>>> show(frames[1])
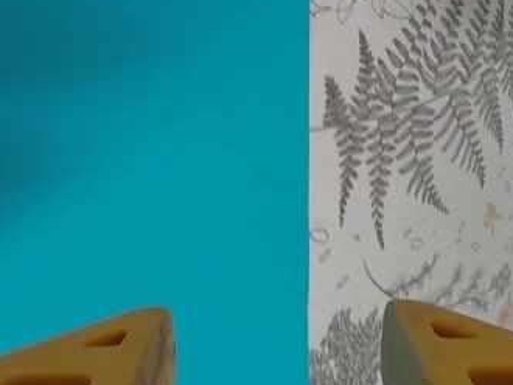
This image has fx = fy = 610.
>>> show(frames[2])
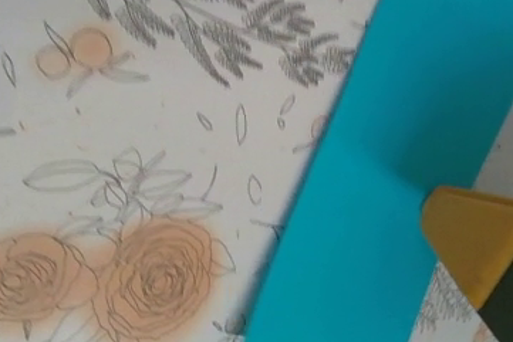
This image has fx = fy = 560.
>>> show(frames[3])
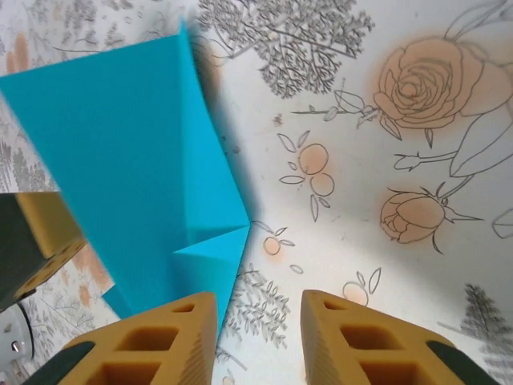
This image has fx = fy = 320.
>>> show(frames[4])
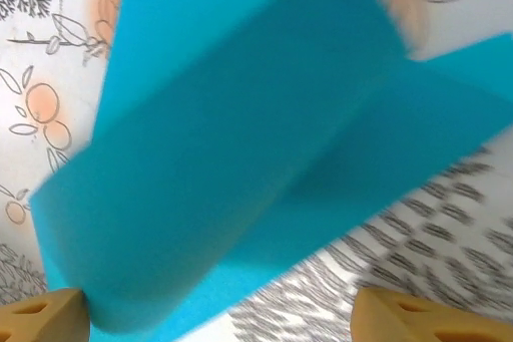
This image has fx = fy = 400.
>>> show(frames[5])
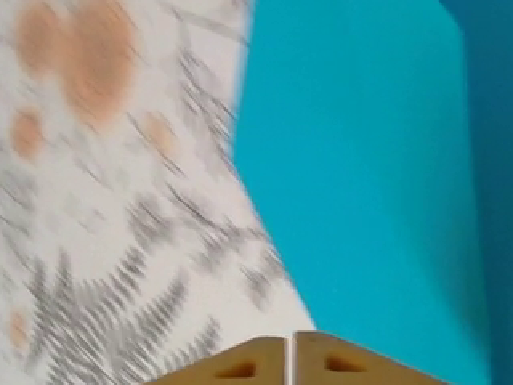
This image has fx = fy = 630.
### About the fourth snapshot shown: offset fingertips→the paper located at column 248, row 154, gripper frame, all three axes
0.6 cm right / 3.6 cm up / 0.8 cm forward

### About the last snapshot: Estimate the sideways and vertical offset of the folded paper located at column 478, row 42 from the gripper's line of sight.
3.9 cm right / 3.2 cm up

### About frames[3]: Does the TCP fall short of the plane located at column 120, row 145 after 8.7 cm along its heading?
no

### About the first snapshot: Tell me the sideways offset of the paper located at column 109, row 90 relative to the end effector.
3.5 cm left

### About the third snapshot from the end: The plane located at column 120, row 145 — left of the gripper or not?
yes

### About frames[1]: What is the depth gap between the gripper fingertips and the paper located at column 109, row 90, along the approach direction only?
approximately 4.8 cm

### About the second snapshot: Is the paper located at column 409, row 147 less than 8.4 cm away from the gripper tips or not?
no

